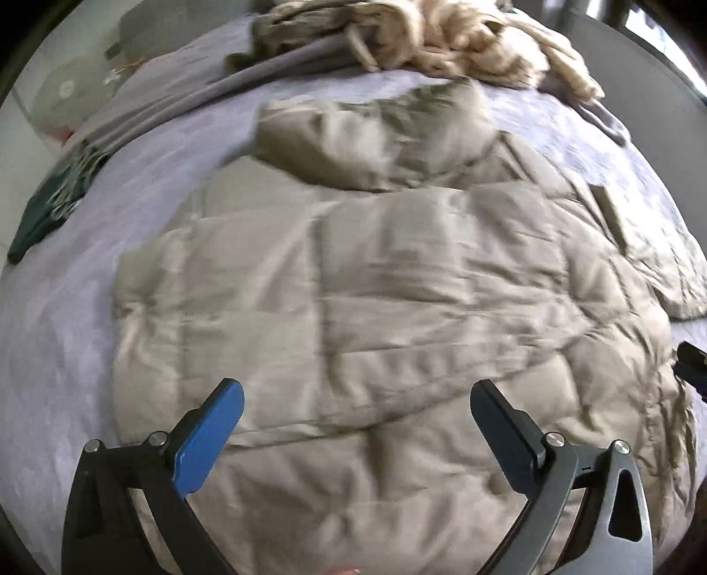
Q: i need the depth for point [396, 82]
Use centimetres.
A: Its depth is about 34.1 centimetres.
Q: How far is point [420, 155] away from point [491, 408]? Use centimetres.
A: It comes to 20.1 centimetres.
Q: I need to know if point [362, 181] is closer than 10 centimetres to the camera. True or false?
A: False.
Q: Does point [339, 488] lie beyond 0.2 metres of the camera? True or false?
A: False.
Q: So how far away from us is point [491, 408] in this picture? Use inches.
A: Its depth is about 3.3 inches.
